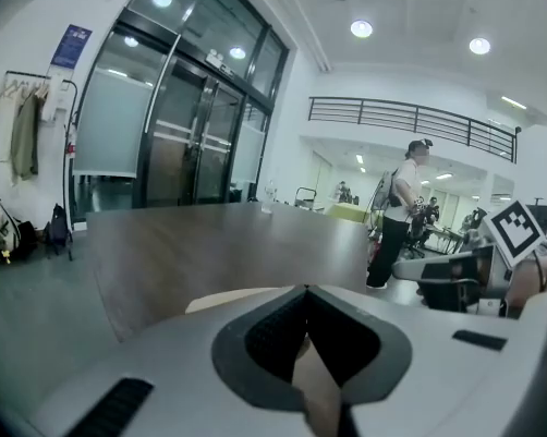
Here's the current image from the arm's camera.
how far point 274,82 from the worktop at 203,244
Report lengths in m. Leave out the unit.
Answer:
4.612
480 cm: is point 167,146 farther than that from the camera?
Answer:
no
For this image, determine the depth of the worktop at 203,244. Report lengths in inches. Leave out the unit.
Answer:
17.5
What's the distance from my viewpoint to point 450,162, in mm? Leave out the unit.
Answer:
2407
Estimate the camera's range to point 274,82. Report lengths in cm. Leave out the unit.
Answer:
341.7
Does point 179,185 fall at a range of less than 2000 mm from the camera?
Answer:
no
